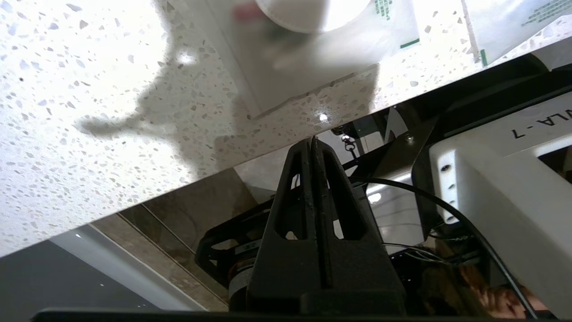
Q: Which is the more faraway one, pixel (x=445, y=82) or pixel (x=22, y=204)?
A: Pixel (x=22, y=204)
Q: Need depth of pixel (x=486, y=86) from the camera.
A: 34.8 cm
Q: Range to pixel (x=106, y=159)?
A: 18.3 cm
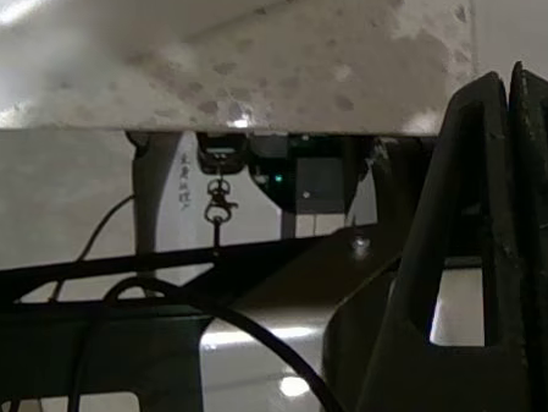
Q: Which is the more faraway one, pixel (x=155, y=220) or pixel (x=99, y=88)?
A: Pixel (x=155, y=220)
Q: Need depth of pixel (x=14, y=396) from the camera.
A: 36.9 cm
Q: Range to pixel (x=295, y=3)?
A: 18.6 cm
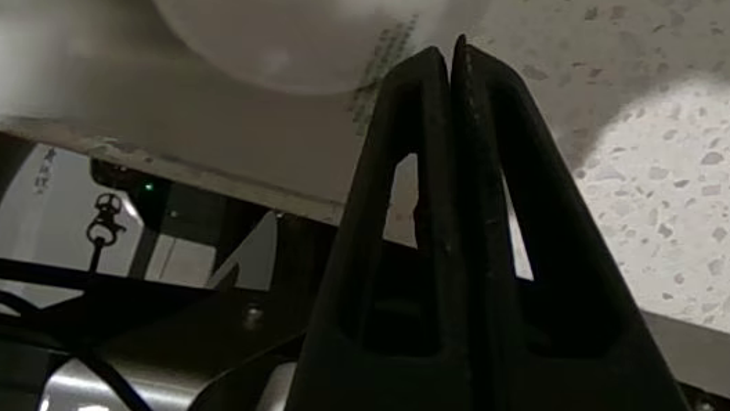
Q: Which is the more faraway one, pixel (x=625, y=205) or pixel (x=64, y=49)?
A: Pixel (x=625, y=205)
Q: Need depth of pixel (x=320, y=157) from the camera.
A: 19.7 cm
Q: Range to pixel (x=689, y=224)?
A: 22.0 cm
